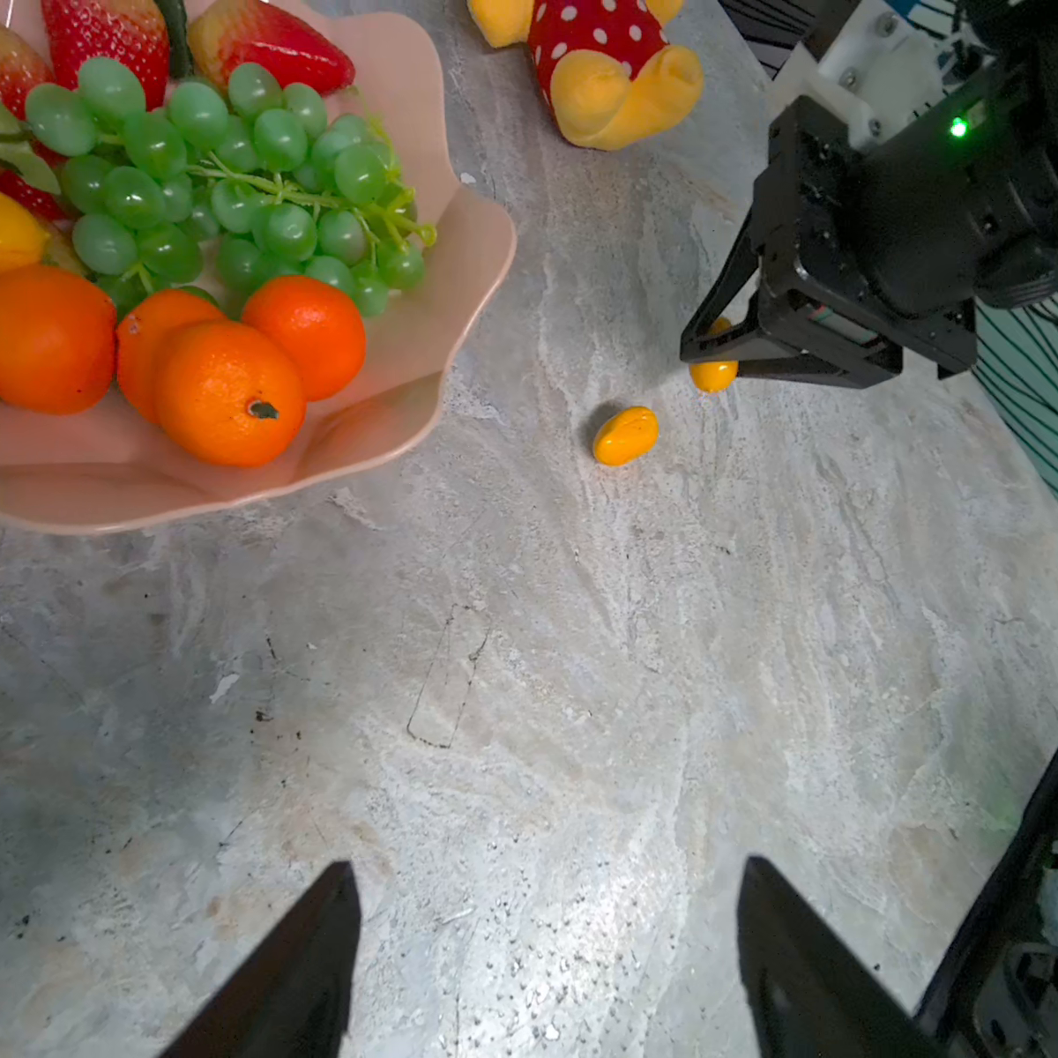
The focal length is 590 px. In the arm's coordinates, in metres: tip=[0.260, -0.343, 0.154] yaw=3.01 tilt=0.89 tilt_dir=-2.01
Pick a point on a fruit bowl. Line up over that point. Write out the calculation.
Fruit bowl: pixel (83, 486)
Going straight down, the gripper lands at: (406, 831)
Gap right in the picture ≈ -0.106 m
Gap up in the picture ≈ 0.092 m
Picture right, in the arm's axes = (cos(yaw), sin(yaw)) = (cos(3.01), sin(3.01)) = (-0.991, 0.131)
Picture up, in the arm's axes = (-sin(yaw), cos(yaw)) = (-0.131, -0.991)
Move = gap right · picture right + gap up · picture up = -0.106 · (-0.991, 0.131) + 0.092 · (-0.131, -0.991) = (0.093, -0.105) m
New position = tip + move = (0.260, -0.343) + (0.093, -0.105) = (0.353, -0.448) m
Distance to move = √(0.093² + (-0.105)²) = 0.140 m
Lined up already (within 0.02 m)? 0.140 ≥ 0.02, so no
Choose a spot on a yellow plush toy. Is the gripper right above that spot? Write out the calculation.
Yellow plush toy: pixel (593, 55)
Going straight down, the gripper lands at: (406, 831)
Gap right in the picture ≈ 0.061 m
Gap up in the picture ≈ 0.345 m
Picture right, in the arm's axes = (cos(yaw), sin(yaw)) = (cos(3.01), sin(3.01)) = (-0.991, 0.131)
Picture up, in the arm's axes = (-sin(yaw), cos(yaw)) = (-0.131, -0.991)
Move = gap right · picture right + gap up · picture up = 0.061 · (-0.991, 0.131) + 0.345 · (-0.131, -0.991) = (-0.106, -0.334) m
New position = tip + move = (0.260, -0.343) + (-0.106, -0.334) = (0.154, -0.677) m
Distance to move = √((-0.106)² + (-0.334)²) = 0.350 m
Lined up (within 0.02 m)? 0.350 ≥ 0.02, so no
